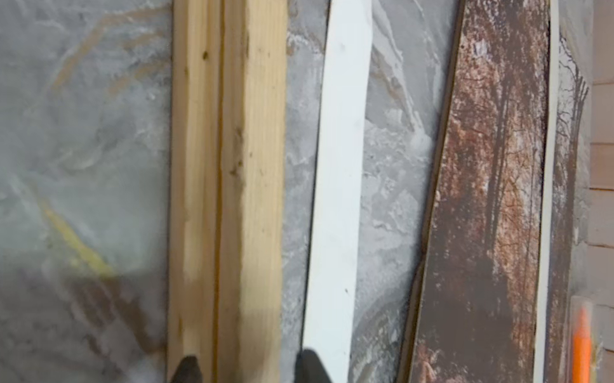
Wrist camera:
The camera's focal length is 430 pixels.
The z-distance from the camera to the spot at (509, 279) is 31.3 cm.
The range from the camera to the spot at (319, 295) is 15.3 cm.
The distance from the camera to the spot at (581, 12) is 48.6 cm.
The depth of the spot at (561, 160) is 41.3 cm.
Of the spot at (428, 236) and the spot at (562, 272), the one sitting further away is the spot at (562, 272).
The segment joining the spot at (561, 160) and the spot at (562, 272) has a length of 9.4 cm.
From where the picture was taken, the spot at (500, 110) is about 27.8 cm away.
